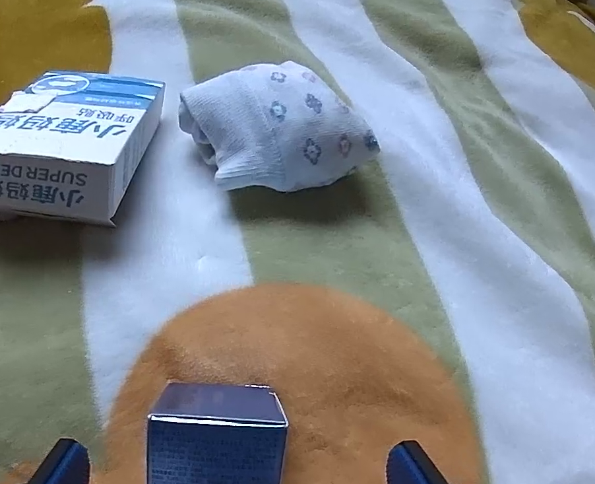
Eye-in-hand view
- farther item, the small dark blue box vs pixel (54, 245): pixel (54, 245)
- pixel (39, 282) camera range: 14 centimetres
